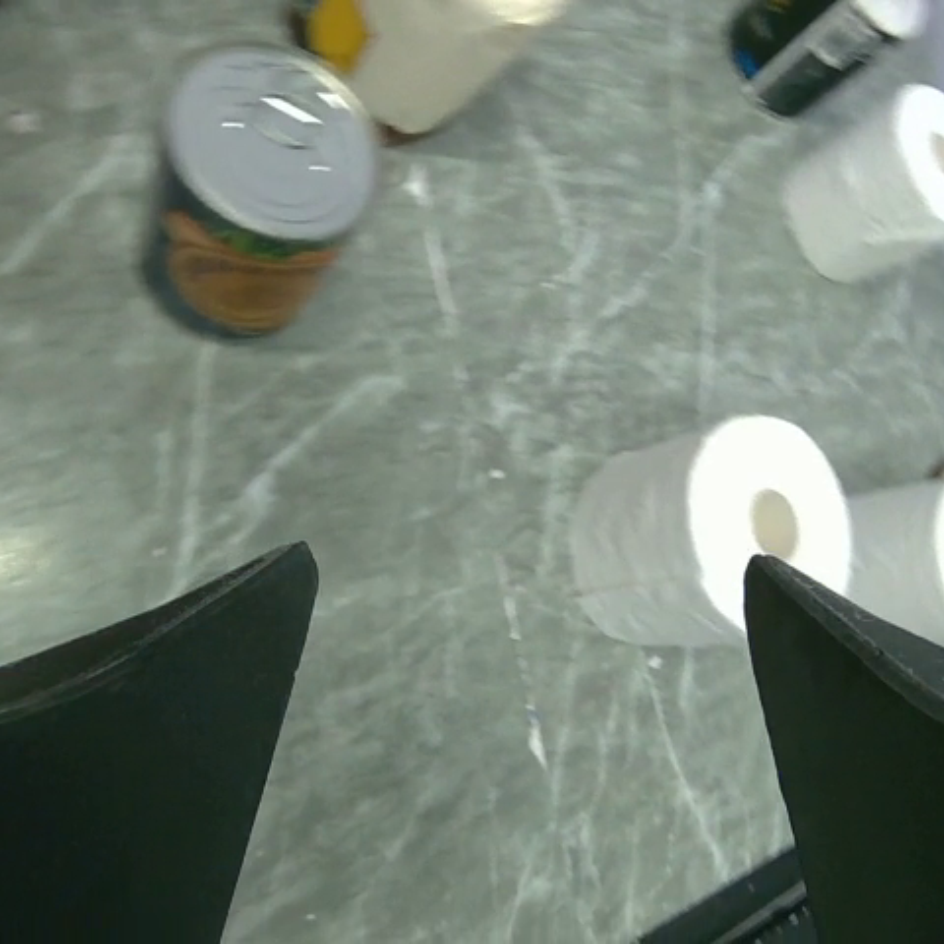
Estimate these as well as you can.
**Question:** What's the forward offset of the plastic-wrapped paper towel roll @ (673, 516) from the fingertips along the tool axis?
**Answer:** 12.9cm

**Question:** Which way is the plastic-wrapped paper towel roll @ (673, 516), left or right of the gripper jaws?
**Answer:** right

